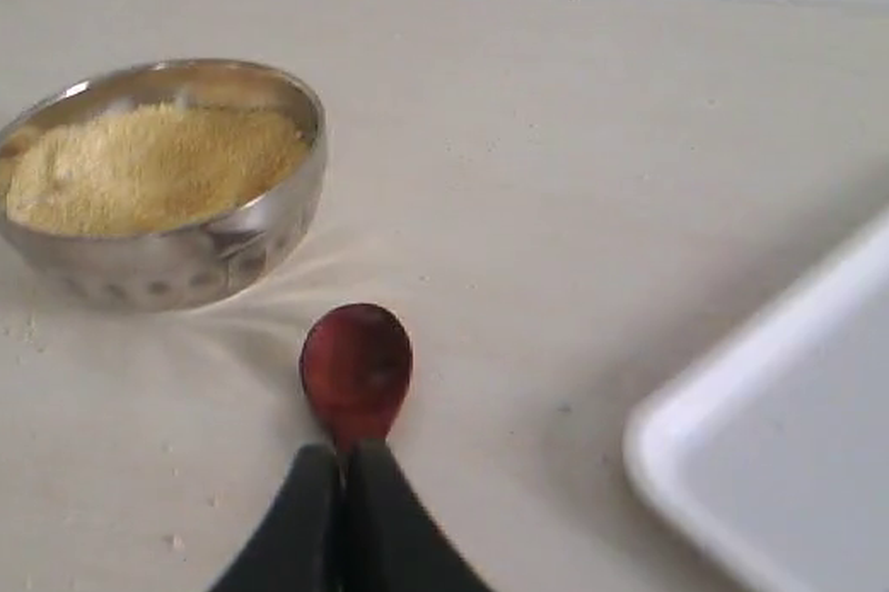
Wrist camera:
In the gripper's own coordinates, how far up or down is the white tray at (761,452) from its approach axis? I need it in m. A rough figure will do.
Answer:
down: 0.08
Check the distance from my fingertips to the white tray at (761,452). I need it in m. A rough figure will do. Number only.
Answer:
0.21
